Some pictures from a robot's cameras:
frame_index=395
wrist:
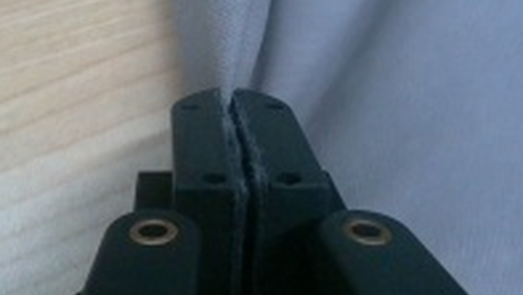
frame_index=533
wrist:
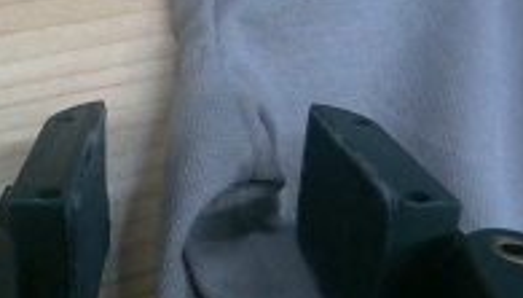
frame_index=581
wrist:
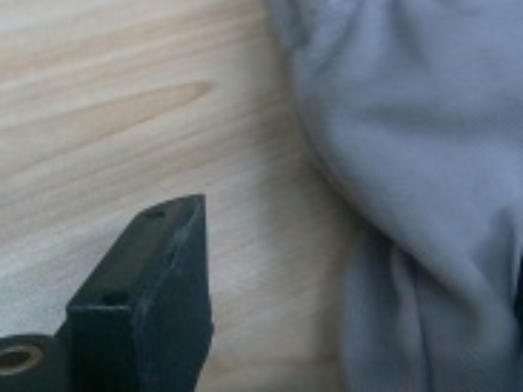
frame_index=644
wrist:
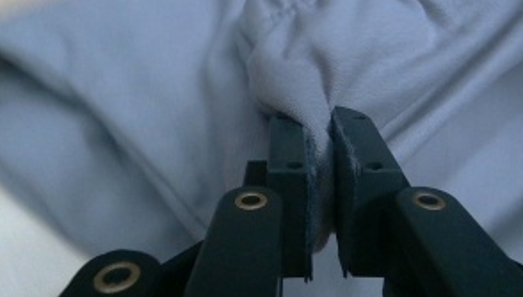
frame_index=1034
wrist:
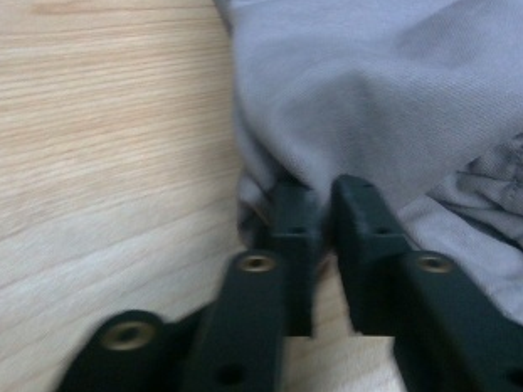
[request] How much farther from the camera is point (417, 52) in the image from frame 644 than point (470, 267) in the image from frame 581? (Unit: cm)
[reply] 2.9 cm
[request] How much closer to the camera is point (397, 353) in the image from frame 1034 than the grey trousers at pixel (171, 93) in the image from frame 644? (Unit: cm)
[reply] 9.7 cm
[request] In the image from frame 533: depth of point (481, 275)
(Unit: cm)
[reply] 7.1 cm
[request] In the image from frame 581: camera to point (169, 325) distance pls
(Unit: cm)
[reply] 7.9 cm
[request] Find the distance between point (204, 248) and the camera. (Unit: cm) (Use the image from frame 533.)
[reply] 9.3 cm
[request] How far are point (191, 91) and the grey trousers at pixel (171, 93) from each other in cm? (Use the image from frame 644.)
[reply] 0.8 cm
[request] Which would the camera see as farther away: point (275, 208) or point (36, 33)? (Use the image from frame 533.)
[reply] point (36, 33)
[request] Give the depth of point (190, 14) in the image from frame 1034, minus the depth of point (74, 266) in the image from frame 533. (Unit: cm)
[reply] 8.8 cm
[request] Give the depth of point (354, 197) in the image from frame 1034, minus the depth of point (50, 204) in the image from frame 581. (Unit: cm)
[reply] -3.8 cm
